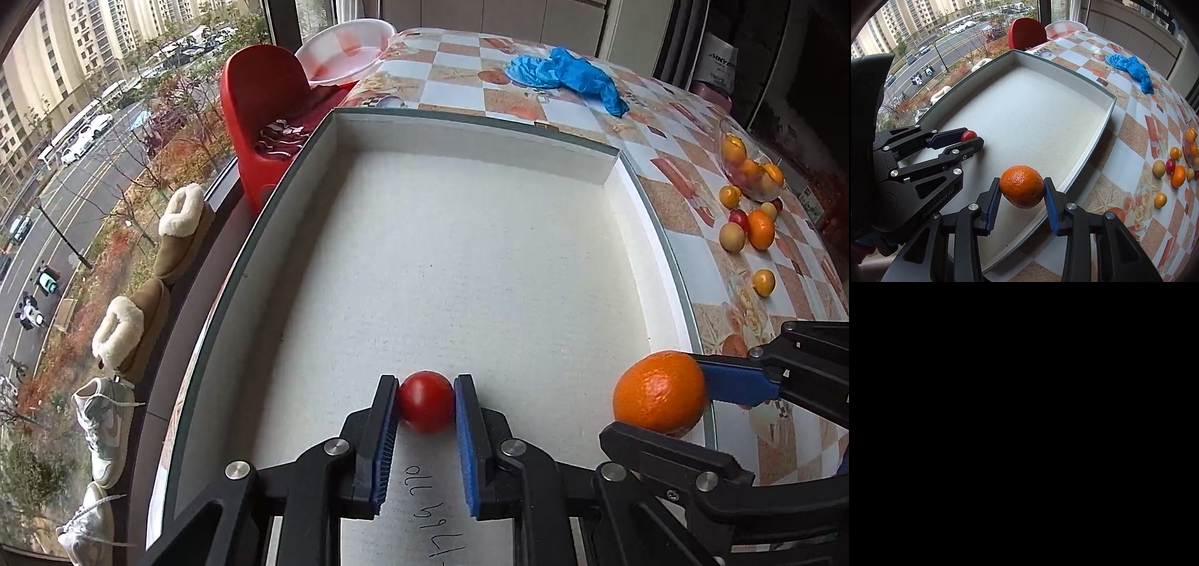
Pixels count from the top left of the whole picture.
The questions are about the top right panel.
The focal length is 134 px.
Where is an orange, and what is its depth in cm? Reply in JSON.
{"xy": [1022, 187], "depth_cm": 9.5}
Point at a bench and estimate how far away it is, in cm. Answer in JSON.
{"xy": [1129, 134], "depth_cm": 15.9}
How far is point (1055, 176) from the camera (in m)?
0.145
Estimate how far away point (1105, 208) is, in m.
0.123
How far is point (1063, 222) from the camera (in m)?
0.066
